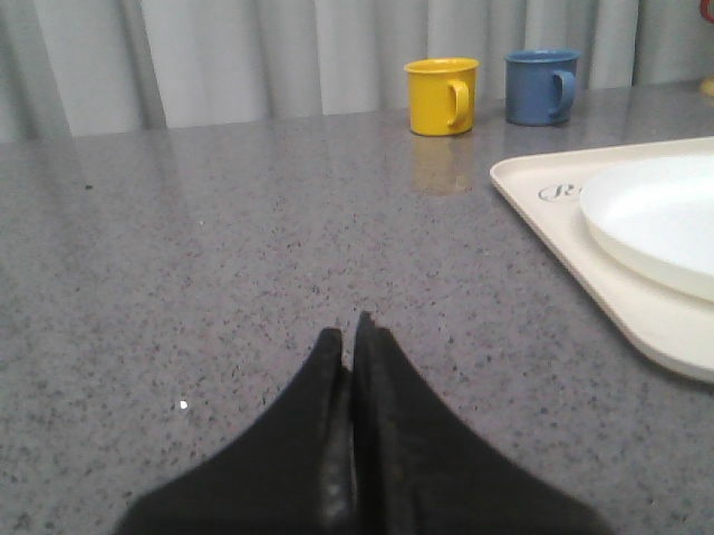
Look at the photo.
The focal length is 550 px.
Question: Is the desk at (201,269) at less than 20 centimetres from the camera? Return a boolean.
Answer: False

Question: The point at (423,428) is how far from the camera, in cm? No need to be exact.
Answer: Approx. 8 centimetres.

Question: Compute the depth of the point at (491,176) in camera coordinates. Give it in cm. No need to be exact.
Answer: Approx. 41 centimetres.

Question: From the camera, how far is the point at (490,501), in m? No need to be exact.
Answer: Approx. 0.06 metres.

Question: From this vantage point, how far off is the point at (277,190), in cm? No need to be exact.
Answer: Approx. 46 centimetres.

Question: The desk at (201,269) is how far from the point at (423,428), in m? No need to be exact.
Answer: Approx. 0.28 metres.

